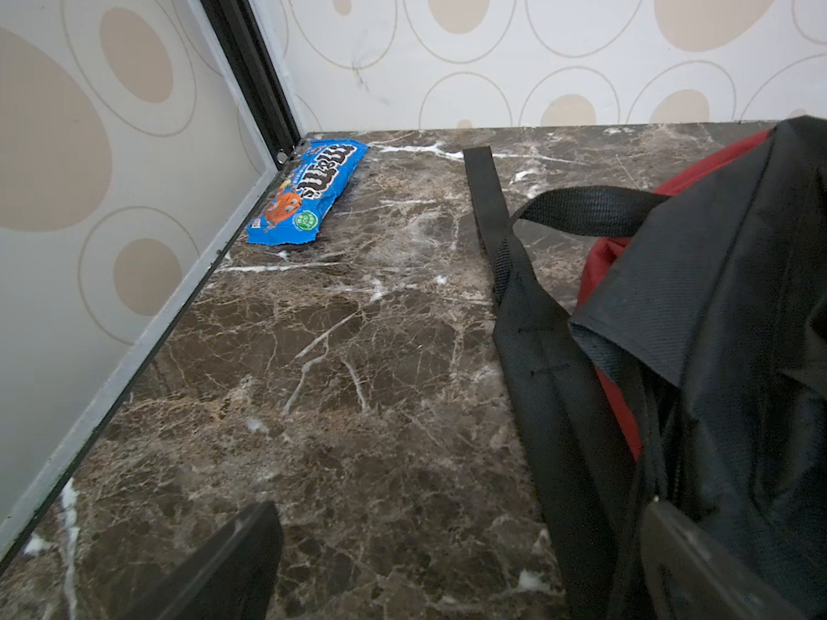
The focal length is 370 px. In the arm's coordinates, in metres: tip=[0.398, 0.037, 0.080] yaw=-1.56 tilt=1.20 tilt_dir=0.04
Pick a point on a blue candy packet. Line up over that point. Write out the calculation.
Blue candy packet: pixel (292, 214)
Where the gripper would land: (473, 571)
Error right in the picture ~ -0.129 m
Error up in the picture ~ 0.211 m
Picture right, in the arm's axes = (cos(yaw), sin(yaw)) = (cos(-1.56), sin(-1.56)) = (0.011, -1.000)
Picture up, in the arm's axes = (-sin(yaw), cos(yaw)) = (1.000, 0.011)
Move = error right * picture right + error up * picture up = -0.129 * (0.011, -1.000) + 0.211 * (1.000, 0.011) = (0.210, 0.131) m
New position = tip + move = (0.398, 0.037) + (0.210, 0.131) = (0.608, 0.168) m
Length of the move = sqrt(0.210**2 + 0.131**2) = 0.248 m
Lined up before the move (within 0.02 m)? 0.248 >= 0.02, so no
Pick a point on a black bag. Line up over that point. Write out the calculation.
Black bag: pixel (719, 323)
Where the gripper would land: (473, 571)
Error right in the picture ~ 0.098 m
Error up in the picture ~ 0.062 m
Picture right, in the arm's axes = (cos(yaw), sin(yaw)) = (cos(-1.56), sin(-1.56)) = (0.011, -1.000)
Picture up, in the arm's axes = (-sin(yaw), cos(yaw)) = (1.000, 0.011)
Move = error right * picture right + error up * picture up = 0.098 * (0.011, -1.000) + 0.062 * (1.000, 0.011) = (0.063, -0.097) m
New position = tip + move = (0.398, 0.037) + (0.063, -0.097) = (0.461, -0.060) m
Length of the move = sqrt(0.063**2 + (-0.097)**2) = 0.116 m
Lined up before the move (within 0.02 m)? 0.116 >= 0.02, so no
